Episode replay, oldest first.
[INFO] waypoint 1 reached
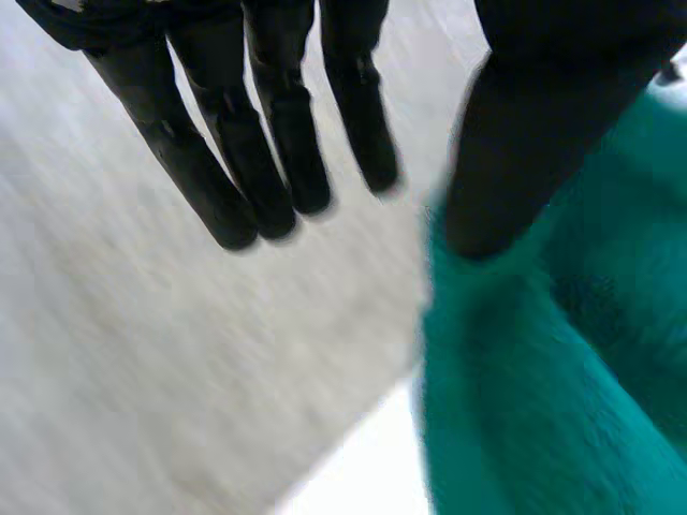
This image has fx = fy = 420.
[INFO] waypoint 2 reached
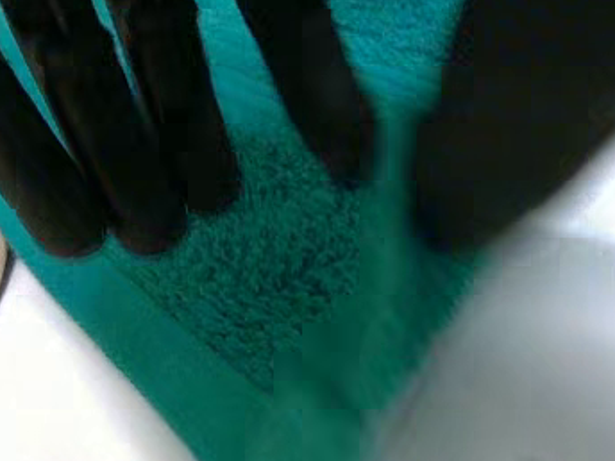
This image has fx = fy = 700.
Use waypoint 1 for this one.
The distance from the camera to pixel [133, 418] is 62.2 centimetres.
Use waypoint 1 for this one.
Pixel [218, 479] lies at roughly 66.0 centimetres from the camera.
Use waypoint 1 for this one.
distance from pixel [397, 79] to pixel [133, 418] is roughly 68.3 centimetres
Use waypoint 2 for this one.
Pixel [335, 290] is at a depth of 14.3 centimetres.
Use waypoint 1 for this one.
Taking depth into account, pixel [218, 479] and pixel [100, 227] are 42.5 centimetres apart.
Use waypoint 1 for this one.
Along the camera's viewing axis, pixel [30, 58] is 57.3 centimetres out.
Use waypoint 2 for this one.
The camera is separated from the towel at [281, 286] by 15.0 centimetres.
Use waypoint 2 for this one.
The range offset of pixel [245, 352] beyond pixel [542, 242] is 2.1 centimetres.
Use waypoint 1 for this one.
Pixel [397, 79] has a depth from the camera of 71.0 centimetres.
